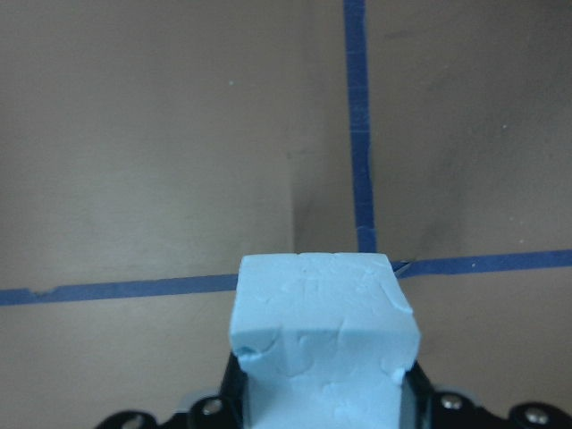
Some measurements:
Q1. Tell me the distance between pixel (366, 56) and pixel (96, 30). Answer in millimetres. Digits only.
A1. 129

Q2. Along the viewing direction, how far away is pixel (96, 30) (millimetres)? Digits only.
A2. 196

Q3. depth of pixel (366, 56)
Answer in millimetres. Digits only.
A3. 198

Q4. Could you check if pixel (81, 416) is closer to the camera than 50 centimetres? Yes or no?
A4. yes

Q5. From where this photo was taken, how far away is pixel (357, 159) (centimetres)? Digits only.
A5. 21.1

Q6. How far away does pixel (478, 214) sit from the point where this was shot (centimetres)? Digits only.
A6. 21.9

